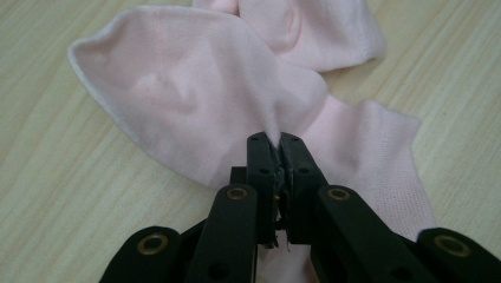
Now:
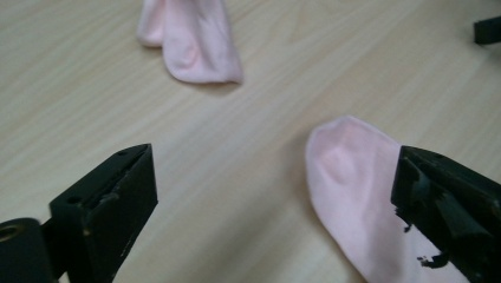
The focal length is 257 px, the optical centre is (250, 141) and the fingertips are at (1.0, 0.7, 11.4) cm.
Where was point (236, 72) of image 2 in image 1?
[382, 41]
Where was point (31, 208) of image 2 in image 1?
out of view
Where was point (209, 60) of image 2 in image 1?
[333, 29]
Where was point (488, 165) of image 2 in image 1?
out of view
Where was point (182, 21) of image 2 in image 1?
out of view
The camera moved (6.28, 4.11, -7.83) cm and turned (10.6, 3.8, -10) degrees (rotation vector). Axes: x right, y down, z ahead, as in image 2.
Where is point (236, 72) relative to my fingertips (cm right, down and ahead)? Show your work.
In image 1: (382, 41)
Lens distortion: small
With the camera's turn undone = (382, 41) rotated by (-10.6, -3.8, 10) degrees = (366, 115)
Disparity in x = 366 - 236 = 130 px
Pixels from centre = 366 - 250 = 116 px
Depth = (focal length * move right - pixels from centre * move ahead) / disparity = (257 * 6.28 - 116 * (-7.83)) / 130 = (1613.96 - (-908.28)) / 130 = 2522.24 / 130 = 19.4 cm
Right of the camera = (x - centre x) * depth / focal length = (236 - 250) * 19.4 / 257 = -1.1 cm
Down from the camera = (y - centre y) * depth / focal length = (72 - 141) * 19.4 / 257 = -5.2 cm
Offset = (right, down, depth) - fingertips = (-1.1, -5.2, 19.4) - (1.0, 0.7, 11.4) = (-2.1, -5.9, 8.0) cm
Between the fingers? no
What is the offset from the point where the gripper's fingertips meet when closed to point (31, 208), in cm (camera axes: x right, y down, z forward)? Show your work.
In image 1: out of view, so can't triangulate
Depth by eye ≈ 16.5 cm
Right of the camera = (x - centre x) * depth / focal length = (31 - 250) * 16.5 / 257 = -14.1 cm
Down from the camera = (y - centre y) * depth / focal length = (208 - 141) * 16.5 / 257 = 4.3 cm
Offset = (right, down, depth) - fingertips = (-14.1, 4.3, 16.5) - (1.0, 0.7, 11.4) = (-15.1, 3.6, 5.1) cm
Between the fingers? no
